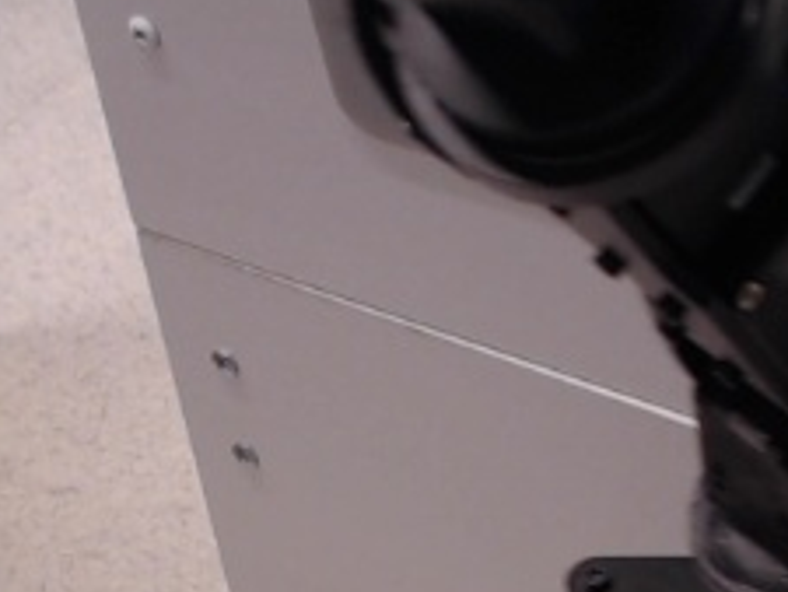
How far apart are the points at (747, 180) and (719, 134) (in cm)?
1.2
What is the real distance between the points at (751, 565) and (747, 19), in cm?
14.0
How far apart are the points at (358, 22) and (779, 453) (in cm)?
9.9
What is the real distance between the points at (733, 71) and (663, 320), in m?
0.075
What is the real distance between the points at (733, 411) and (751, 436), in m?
0.005
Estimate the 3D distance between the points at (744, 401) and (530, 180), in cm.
10.3
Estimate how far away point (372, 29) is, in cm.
27.0
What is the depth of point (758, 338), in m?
0.290
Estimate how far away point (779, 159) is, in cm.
28.2
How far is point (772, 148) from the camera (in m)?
0.277
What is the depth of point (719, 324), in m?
0.282
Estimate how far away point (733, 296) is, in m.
0.280
